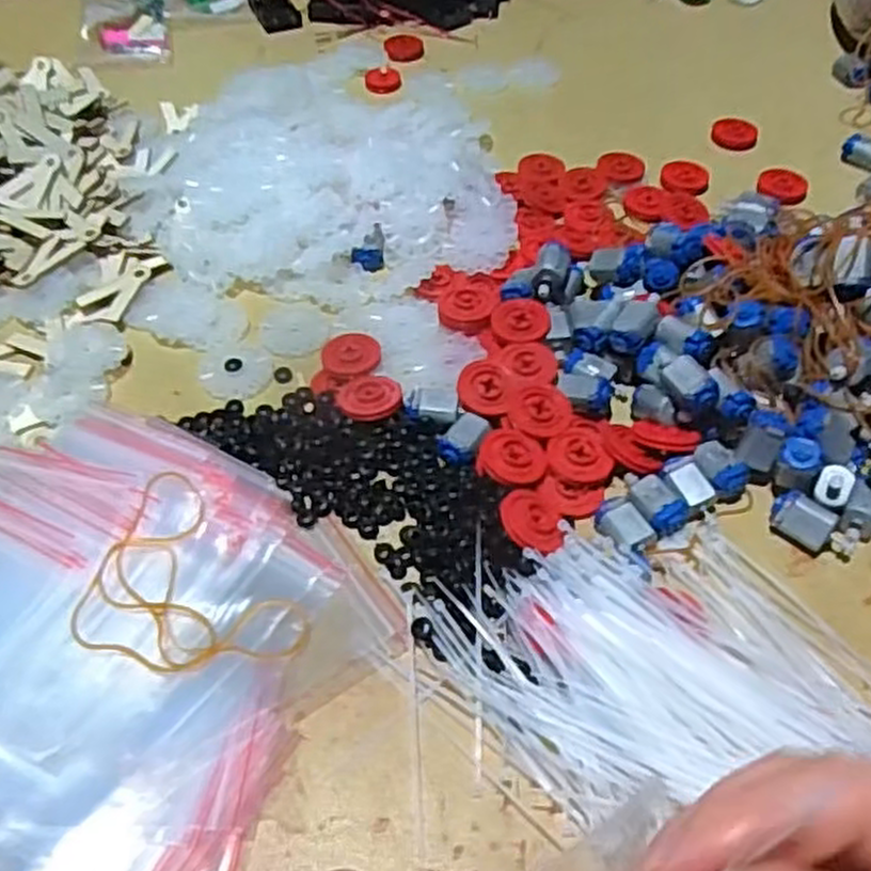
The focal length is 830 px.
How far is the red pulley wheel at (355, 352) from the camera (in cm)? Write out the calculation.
Edge pixels: (320, 355), (381, 355)
Actual size ≈ 3.3 cm
Apparent size = 381 - 320 = 61 px
Depth = focal length * actual size / apparent size = 830 * 3.3 / 61 = 44.9 cm
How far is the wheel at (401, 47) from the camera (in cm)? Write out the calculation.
Edge pixels: (383, 48), (424, 48)
Actual size ≈ 3.3 cm
Apparent size = 424 - 383 = 41 px
Depth = focal length * actual size / apparent size = 830 * 3.3 / 41 = 66.8 cm
